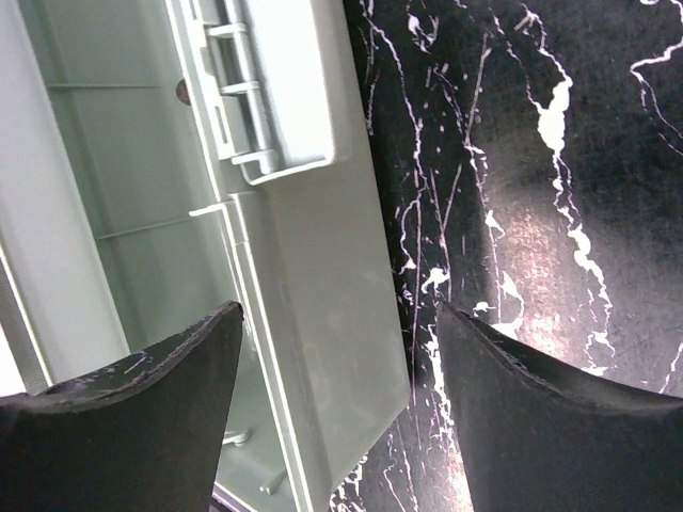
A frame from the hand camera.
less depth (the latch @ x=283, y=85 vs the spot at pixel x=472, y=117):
The latch @ x=283, y=85.
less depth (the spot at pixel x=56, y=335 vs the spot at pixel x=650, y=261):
The spot at pixel x=650, y=261.
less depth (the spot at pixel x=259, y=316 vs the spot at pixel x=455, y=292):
The spot at pixel x=259, y=316.
